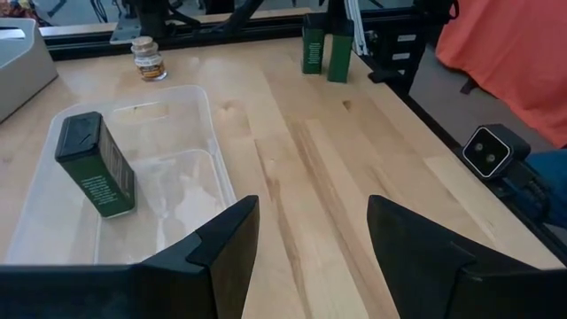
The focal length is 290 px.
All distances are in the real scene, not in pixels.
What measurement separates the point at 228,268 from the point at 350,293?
0.191 m

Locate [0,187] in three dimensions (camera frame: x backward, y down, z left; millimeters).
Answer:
(-304, 27, 305)

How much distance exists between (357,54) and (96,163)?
47.5 cm

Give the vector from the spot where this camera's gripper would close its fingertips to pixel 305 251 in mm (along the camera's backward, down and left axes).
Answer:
(-146, 60, -7)

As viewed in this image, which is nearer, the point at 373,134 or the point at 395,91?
the point at 373,134

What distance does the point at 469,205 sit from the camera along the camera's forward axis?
294mm

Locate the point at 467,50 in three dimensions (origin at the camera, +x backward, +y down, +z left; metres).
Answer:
(-2.134, -0.838, -1.363)

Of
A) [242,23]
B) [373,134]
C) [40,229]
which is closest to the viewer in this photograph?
[40,229]

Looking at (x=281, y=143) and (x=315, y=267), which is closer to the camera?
(x=315, y=267)

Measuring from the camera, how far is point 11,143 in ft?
1.162

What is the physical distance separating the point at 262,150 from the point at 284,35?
351 millimetres

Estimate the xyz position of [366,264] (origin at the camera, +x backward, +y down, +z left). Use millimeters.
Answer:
(-247, 88, -69)

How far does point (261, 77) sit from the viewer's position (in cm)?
47.8

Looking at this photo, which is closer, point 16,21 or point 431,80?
point 16,21

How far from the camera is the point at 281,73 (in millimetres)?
488

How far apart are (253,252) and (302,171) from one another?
23.3 cm

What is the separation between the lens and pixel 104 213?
26.8 centimetres

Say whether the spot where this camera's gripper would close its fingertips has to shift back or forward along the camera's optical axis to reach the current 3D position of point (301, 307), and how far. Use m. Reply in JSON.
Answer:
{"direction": "forward", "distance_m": 0.113}

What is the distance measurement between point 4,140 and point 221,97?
0.277 metres

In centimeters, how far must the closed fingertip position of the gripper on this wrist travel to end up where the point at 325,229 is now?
17.0

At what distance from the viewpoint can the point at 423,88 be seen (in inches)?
84.20

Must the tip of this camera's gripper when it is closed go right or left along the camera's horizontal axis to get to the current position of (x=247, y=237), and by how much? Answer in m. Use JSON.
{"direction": "left", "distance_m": 0.022}

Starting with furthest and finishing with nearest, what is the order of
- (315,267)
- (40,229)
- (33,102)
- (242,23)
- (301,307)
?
1. (242,23)
2. (33,102)
3. (40,229)
4. (315,267)
5. (301,307)

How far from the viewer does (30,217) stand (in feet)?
0.912

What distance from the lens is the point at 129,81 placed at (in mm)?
466

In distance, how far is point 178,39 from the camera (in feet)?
1.787
